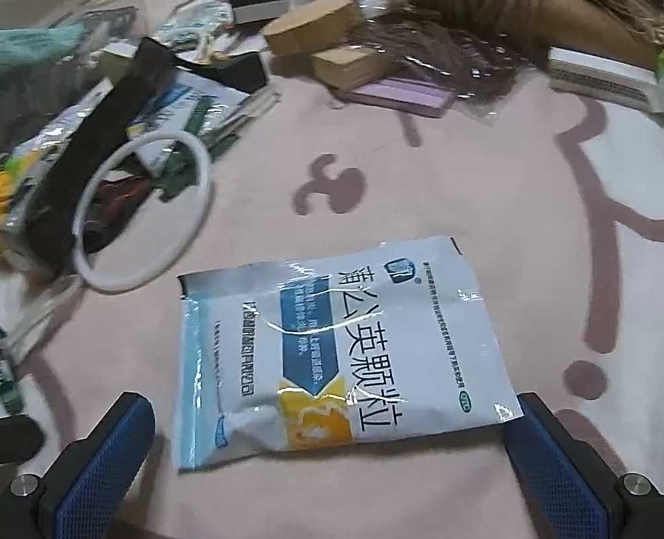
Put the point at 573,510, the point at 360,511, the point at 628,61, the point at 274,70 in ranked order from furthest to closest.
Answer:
1. the point at 274,70
2. the point at 628,61
3. the point at 360,511
4. the point at 573,510

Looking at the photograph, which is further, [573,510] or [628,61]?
[628,61]

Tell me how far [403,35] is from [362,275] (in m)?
0.16

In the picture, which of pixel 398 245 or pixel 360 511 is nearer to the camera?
pixel 360 511

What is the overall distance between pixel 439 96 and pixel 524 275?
0.11 meters

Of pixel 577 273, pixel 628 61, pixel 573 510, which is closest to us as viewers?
pixel 573 510

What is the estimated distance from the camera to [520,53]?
0.20 meters

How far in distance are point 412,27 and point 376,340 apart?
0.19 meters

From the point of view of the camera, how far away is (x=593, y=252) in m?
0.12

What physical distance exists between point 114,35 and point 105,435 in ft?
1.45

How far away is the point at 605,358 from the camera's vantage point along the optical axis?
104 mm

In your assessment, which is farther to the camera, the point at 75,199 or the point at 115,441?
the point at 75,199

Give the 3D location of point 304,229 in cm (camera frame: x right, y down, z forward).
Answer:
(-1.0, -1.5, 15.5)

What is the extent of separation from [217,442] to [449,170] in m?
0.13

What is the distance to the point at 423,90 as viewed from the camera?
199mm

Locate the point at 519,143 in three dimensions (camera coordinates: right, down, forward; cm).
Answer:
(8.4, -5.7, 16.6)

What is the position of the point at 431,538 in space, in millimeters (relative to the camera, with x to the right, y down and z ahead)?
(25, 66, 84)

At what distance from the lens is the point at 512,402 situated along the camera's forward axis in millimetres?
97

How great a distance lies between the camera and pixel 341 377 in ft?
0.35

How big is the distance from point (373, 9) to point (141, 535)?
0.30 metres

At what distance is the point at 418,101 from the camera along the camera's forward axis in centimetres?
19.4

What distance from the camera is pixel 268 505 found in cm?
9.5

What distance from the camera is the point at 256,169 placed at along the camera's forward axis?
0.18 m
